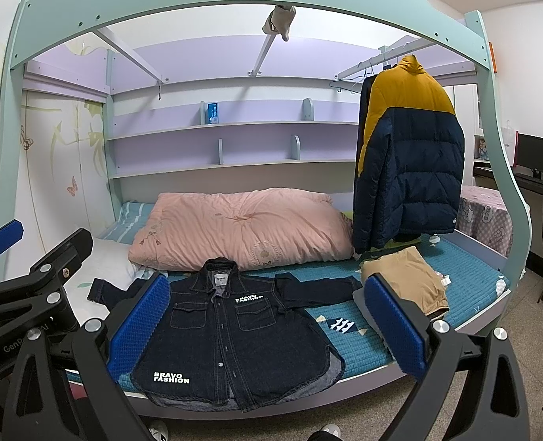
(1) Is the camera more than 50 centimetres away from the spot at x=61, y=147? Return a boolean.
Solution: true
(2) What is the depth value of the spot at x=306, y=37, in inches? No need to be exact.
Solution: 50 inches
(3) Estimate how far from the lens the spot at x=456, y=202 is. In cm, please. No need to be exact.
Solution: 87 centimetres
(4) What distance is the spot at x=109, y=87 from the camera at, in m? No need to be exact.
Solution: 1.13 metres
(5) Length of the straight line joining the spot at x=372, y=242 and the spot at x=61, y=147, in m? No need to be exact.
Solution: 1.45 metres
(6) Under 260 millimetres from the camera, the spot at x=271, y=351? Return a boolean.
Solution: false
